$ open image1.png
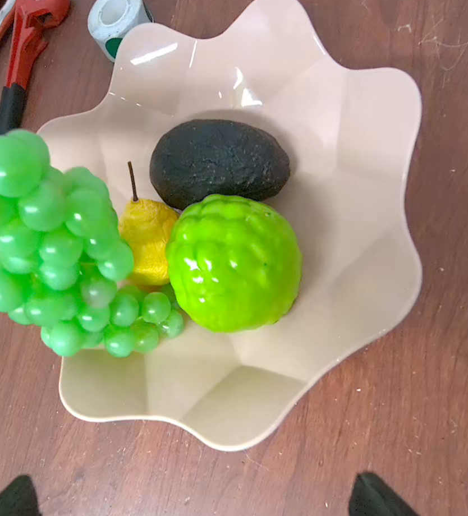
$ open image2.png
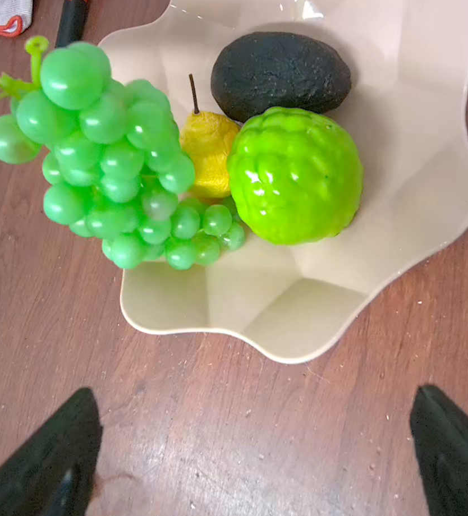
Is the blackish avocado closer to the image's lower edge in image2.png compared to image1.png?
no
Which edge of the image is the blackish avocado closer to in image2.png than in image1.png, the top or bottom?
top
